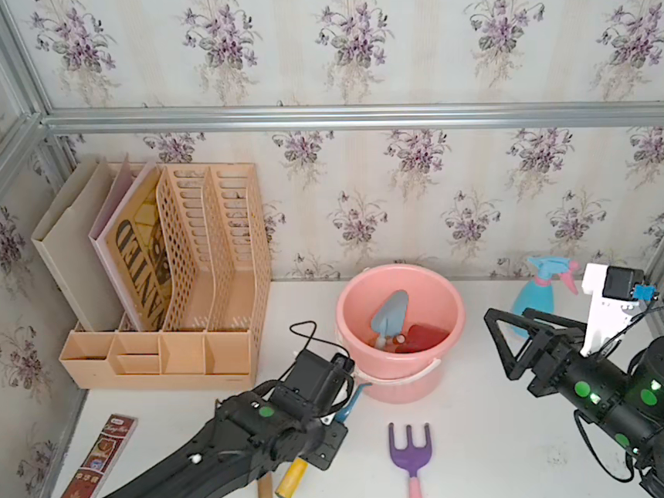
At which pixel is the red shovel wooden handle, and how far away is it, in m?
(418, 337), 0.996 m
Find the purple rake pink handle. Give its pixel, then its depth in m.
(413, 456), 0.954 m
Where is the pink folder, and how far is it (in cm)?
(127, 184), 94.8 cm
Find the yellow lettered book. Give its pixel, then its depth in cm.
(138, 247), 97.2 cm
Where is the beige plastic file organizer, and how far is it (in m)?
(215, 236), 1.080 m
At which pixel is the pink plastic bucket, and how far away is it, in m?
(398, 324), 1.045 m
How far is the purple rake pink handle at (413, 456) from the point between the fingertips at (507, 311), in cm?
40.5
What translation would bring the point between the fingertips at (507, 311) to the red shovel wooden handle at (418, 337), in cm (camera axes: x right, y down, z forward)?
-6.7, 3.2, 36.4
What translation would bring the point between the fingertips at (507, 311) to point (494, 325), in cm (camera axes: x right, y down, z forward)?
-2.3, 1.6, -3.7
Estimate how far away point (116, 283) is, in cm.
93.0
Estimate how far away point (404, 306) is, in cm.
105.0
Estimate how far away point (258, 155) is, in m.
1.062
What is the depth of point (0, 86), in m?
0.880
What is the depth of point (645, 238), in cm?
120.5
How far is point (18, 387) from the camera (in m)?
0.937
